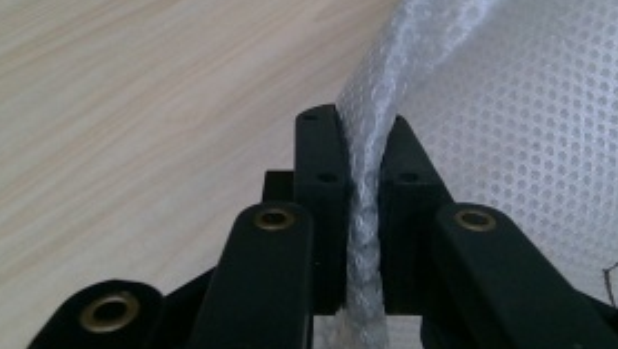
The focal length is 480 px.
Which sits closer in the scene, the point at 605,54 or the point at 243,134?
the point at 605,54

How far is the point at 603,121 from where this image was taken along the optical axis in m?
0.173

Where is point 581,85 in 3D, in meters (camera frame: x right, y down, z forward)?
(0.100, -0.033, 0.173)

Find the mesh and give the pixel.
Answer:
(365,214)

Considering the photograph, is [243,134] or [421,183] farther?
[243,134]

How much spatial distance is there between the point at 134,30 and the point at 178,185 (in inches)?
3.48

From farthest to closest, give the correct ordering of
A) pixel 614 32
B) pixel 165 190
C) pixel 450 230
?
pixel 165 190, pixel 614 32, pixel 450 230

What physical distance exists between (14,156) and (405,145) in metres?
0.195

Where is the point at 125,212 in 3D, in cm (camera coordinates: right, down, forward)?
(-7.7, 1.6, 20.6)

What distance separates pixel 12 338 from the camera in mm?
191

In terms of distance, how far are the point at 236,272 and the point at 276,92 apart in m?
0.163

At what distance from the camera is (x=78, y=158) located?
0.216m

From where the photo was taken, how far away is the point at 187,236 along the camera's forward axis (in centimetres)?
20.0

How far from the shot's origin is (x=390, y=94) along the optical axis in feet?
0.333

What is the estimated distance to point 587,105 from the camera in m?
0.173

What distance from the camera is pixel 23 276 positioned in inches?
7.85

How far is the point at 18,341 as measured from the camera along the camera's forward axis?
0.191 meters

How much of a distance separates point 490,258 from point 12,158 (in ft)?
0.726
